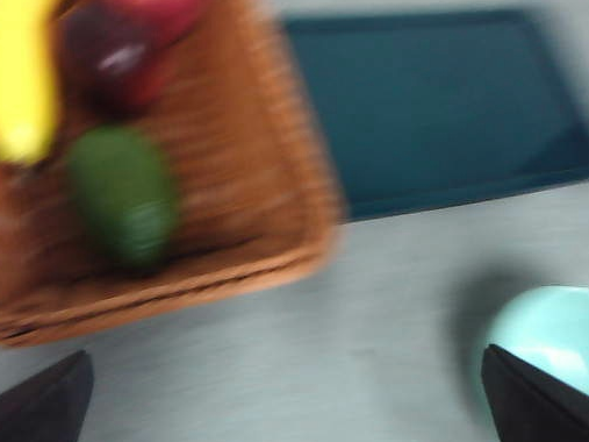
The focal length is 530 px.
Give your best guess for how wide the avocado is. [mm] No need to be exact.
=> roughly 51 mm
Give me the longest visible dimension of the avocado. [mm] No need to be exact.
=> roughly 78 mm
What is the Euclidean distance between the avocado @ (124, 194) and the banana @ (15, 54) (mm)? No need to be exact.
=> roughly 101 mm
